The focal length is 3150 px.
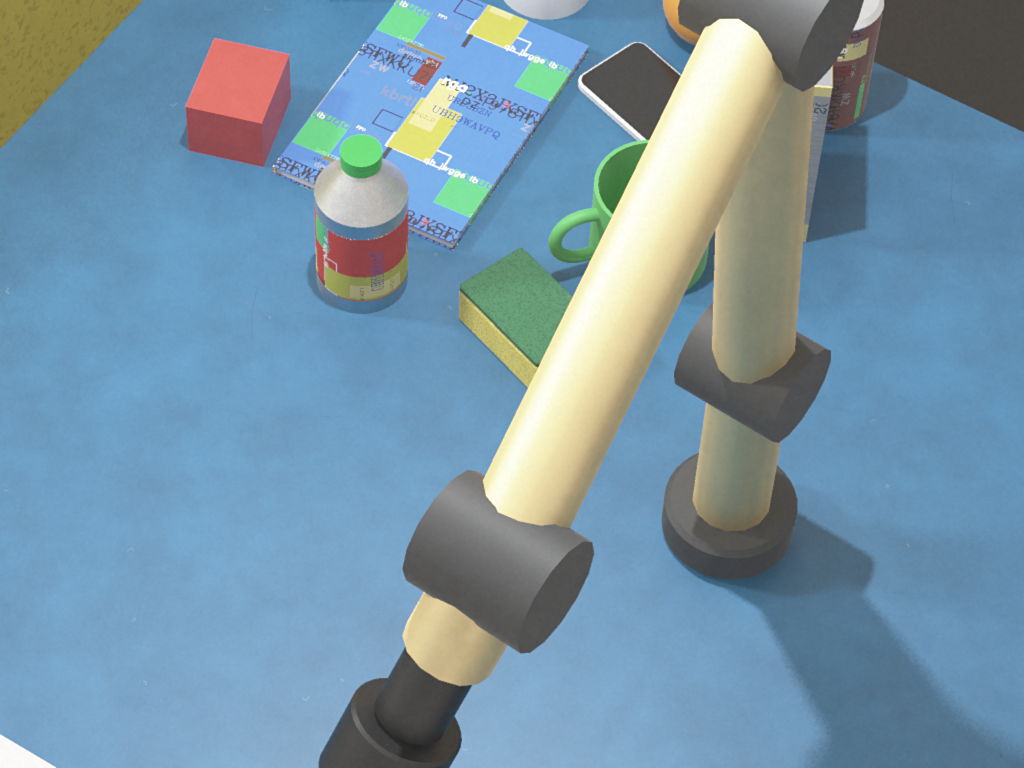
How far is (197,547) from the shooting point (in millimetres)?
2197

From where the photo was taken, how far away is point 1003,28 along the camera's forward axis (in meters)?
3.489

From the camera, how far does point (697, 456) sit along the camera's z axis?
2214 millimetres

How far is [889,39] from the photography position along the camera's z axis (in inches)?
136.75

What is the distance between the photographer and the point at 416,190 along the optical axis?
238.1 cm

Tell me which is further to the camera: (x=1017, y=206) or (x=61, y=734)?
(x=1017, y=206)

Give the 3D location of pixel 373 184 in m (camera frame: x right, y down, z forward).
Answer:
(-0.098, -0.141, 2.233)

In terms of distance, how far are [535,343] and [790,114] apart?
20.32 inches

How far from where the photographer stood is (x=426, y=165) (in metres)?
2.395

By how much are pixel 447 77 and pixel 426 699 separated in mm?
820

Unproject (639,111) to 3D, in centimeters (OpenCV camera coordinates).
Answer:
(9.9, -21.1, 243.7)

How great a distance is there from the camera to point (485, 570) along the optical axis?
65.80 inches

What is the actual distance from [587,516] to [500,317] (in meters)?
0.163

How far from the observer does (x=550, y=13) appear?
2.495m

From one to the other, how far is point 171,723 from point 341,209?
15.29 inches

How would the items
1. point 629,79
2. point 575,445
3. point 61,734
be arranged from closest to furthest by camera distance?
point 575,445
point 61,734
point 629,79

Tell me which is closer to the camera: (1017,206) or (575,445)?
(575,445)
